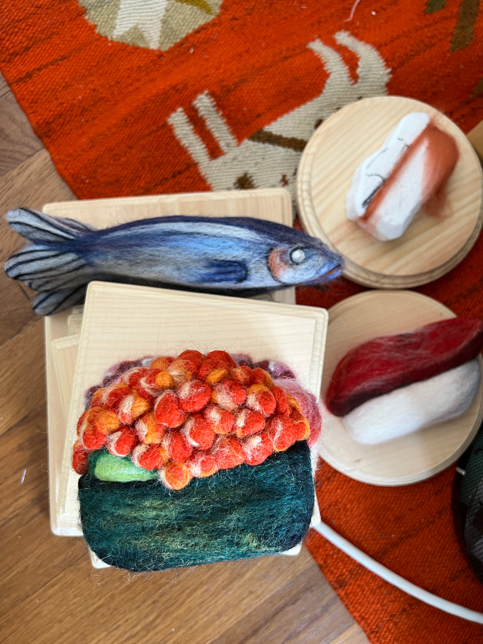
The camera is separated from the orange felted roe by 386 millimeters.
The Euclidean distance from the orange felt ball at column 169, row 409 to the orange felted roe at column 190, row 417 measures 12 millimeters.
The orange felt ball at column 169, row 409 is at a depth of 381 millimeters.
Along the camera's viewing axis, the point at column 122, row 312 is 482 millimeters out.
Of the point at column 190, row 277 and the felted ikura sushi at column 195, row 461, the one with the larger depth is the point at column 190, row 277.
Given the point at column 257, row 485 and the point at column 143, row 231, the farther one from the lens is the point at column 143, row 231.
